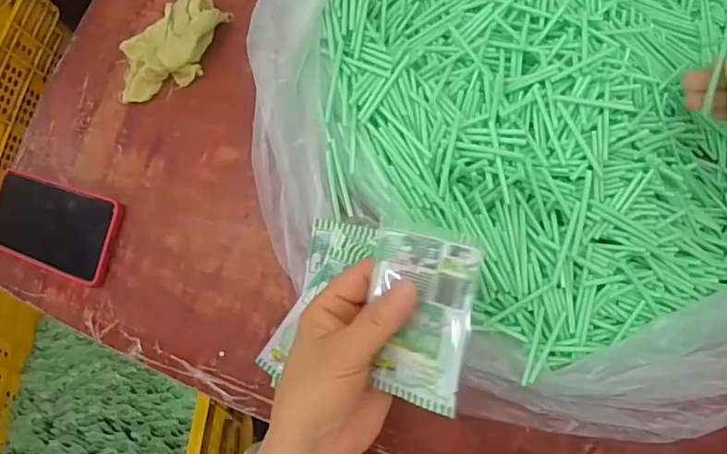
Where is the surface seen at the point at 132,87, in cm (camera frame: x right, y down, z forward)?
(-21.7, -13.2, 48.6)

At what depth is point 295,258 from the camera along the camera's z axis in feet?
1.397

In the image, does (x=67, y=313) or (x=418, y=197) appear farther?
(x=67, y=313)

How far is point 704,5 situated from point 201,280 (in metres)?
0.496

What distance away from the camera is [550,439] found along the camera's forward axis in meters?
0.386

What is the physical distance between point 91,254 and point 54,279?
0.176 feet

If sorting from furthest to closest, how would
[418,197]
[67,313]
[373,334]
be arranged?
[67,313], [418,197], [373,334]

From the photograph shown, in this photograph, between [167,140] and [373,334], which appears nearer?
[373,334]

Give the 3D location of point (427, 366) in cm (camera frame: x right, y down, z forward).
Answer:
(3.4, 7.5, 29.9)

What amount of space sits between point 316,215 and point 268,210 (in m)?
0.037

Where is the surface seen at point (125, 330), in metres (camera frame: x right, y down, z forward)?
(-0.207, 0.083, 0.451)

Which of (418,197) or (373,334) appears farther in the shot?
(418,197)

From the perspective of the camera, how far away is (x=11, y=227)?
491 millimetres

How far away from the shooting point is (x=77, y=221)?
46.7cm

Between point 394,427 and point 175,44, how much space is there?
0.371 m

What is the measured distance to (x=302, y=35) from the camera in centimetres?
39.3

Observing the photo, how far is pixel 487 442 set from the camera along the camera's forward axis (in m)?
0.392

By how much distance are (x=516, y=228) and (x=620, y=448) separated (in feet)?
0.621

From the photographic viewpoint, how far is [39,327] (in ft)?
2.452

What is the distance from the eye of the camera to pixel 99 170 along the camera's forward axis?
48.8 centimetres

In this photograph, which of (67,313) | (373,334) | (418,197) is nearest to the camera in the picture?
(373,334)

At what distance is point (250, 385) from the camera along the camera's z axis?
1.411 feet

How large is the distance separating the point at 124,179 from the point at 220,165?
0.095 m
